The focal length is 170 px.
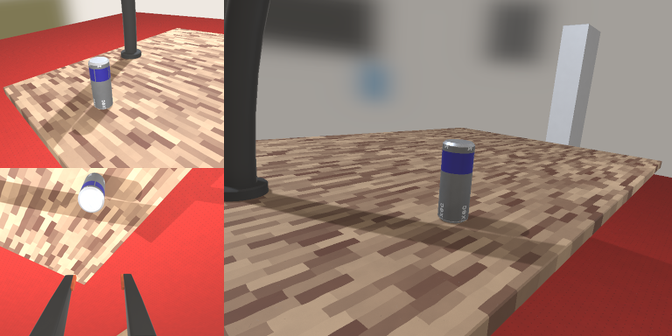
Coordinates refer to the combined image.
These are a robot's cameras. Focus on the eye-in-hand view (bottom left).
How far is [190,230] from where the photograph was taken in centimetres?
129.0

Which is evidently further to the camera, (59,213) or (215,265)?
(215,265)

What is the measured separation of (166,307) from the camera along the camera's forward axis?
1.87m

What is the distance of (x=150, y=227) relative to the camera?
126.9 cm

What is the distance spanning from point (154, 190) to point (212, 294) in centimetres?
171.9

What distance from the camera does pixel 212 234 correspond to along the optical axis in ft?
4.33

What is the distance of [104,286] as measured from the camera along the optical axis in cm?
164.9

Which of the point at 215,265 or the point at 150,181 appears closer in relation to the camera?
the point at 150,181

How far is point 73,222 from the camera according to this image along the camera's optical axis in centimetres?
50.5

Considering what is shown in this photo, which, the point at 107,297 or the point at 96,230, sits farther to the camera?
the point at 107,297

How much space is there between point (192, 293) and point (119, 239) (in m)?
1.52

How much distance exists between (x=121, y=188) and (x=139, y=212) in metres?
0.09

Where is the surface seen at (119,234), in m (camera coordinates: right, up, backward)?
(0.023, 0.056, -0.533)

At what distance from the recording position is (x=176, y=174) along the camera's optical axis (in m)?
0.43

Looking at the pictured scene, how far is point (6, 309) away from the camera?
6.000 feet

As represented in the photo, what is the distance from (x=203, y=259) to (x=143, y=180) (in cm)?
128.7

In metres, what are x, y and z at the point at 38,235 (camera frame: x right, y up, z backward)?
(-0.233, 0.052, -0.529)
